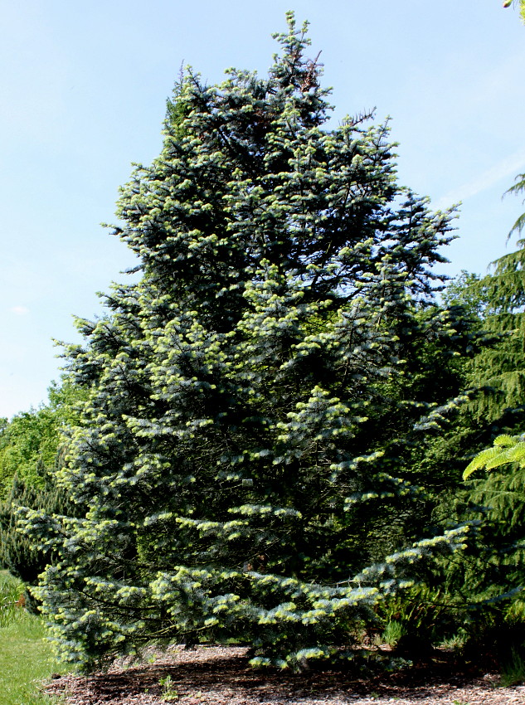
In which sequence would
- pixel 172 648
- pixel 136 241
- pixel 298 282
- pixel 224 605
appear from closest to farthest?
pixel 224 605 < pixel 298 282 < pixel 136 241 < pixel 172 648

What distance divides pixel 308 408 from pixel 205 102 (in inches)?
239

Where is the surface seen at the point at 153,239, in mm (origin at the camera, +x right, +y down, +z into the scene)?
(-1756, -1830, 8672)

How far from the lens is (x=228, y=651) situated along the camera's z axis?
408 inches

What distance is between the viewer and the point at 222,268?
866 centimetres

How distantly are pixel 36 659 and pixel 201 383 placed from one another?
688 centimetres

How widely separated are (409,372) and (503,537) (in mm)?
3621

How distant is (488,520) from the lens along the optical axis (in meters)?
9.77

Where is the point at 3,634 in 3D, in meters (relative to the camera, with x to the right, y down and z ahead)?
(-6.10, 6.66, 12.66)

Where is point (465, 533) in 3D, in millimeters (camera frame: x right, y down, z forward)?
(2753, 2455, 7270)

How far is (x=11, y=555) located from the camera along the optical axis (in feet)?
45.4

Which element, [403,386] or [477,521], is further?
[403,386]

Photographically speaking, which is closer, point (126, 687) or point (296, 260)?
point (126, 687)

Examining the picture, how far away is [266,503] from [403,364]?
301cm

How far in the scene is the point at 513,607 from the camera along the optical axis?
9109 mm

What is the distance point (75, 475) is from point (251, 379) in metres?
2.75

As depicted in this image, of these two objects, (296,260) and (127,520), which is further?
(296,260)

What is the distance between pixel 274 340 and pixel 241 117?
4817 mm

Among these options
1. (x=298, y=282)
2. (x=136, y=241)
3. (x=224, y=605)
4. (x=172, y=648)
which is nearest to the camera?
(x=224, y=605)

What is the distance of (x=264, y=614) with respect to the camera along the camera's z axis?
621 centimetres

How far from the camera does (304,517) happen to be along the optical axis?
7.46m

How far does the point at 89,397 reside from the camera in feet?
27.0

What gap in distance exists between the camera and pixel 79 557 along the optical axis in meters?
7.73
